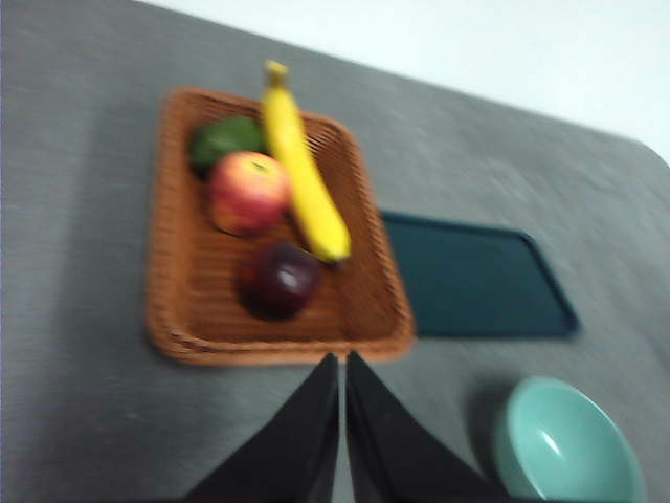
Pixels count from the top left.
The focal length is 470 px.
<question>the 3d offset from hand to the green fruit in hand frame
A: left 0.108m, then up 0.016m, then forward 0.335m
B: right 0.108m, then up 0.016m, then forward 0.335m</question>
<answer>A</answer>
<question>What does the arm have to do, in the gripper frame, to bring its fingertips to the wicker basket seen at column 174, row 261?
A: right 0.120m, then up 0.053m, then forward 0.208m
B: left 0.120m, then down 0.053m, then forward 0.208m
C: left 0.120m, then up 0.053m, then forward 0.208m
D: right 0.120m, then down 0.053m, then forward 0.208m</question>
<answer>B</answer>
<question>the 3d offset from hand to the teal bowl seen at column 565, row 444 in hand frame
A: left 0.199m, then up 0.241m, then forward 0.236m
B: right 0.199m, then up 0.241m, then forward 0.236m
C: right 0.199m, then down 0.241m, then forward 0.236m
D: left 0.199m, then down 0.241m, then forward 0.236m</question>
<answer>C</answer>
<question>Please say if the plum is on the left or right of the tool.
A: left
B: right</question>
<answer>A</answer>
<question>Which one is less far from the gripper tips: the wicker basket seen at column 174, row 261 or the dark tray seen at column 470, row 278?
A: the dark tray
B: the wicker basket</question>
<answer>B</answer>
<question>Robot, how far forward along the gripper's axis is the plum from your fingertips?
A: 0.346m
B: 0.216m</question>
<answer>B</answer>
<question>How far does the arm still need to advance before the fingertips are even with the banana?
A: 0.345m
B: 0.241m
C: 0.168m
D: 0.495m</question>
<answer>A</answer>
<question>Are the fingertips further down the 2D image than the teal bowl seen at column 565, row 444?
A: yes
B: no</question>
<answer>B</answer>
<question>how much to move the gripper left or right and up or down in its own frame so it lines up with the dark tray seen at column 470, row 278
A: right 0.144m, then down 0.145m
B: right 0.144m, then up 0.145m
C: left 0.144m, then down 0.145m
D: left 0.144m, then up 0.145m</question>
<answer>A</answer>
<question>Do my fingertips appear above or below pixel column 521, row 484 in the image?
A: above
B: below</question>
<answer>A</answer>
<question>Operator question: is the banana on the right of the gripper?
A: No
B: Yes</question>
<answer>A</answer>
